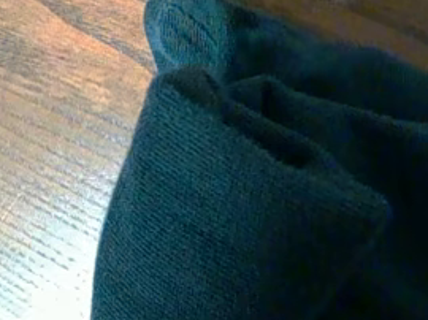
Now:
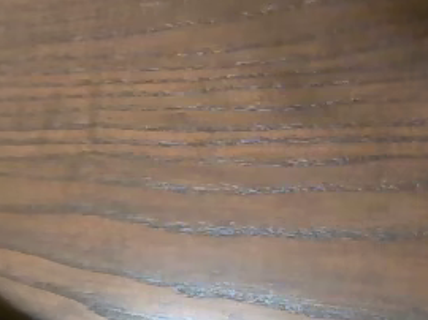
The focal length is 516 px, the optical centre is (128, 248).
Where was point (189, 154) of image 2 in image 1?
out of view
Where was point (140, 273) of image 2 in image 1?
out of view
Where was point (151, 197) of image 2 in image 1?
out of view
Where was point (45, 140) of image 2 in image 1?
out of view
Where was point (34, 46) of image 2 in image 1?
out of view
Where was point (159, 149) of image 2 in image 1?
out of view
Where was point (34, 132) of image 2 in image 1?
out of view
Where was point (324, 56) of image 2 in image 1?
out of view
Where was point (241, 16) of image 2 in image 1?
out of view
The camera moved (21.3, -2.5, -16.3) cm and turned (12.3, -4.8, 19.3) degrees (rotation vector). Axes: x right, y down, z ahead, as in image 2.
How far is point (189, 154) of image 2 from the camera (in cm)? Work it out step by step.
Match in image 1: out of view, so can't triangulate
Depth by eye: about 21.0 cm
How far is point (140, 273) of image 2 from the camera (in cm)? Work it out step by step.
Match in image 1: out of view, so can't triangulate
Depth by eye: about 22.4 cm
